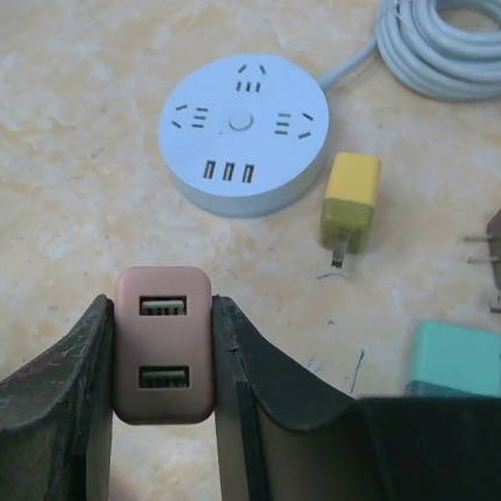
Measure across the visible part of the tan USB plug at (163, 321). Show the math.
True span: about 3.9 cm
Edges: (163, 266), (163, 422)
Span in pixels = 422 - 266 = 156 px
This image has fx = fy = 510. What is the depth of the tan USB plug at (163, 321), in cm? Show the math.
Distance = focal length * true span / span in pixels = 510 * 3.9 / 156 = 12.8 cm
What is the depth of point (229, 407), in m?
0.098
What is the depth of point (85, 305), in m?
0.324
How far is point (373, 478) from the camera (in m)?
0.038
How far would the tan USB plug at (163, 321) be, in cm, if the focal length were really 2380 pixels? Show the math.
Distance = focal length * true span / span in pixels = 2380 * 3.9 / 156 = 59.5 cm
